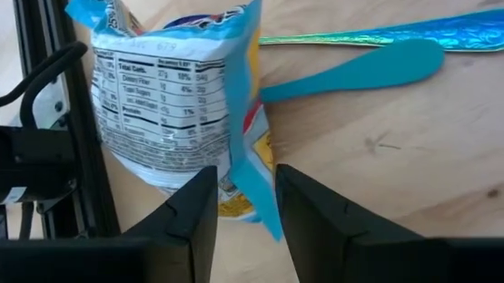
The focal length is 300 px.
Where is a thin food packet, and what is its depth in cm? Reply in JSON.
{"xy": [181, 115], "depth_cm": 10.5}
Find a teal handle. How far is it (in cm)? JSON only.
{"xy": [405, 62], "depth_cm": 12.9}
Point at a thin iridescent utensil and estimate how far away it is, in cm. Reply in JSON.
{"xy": [467, 33], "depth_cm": 11.8}
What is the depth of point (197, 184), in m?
0.09
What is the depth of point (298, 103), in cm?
15.5
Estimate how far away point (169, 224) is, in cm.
6.3
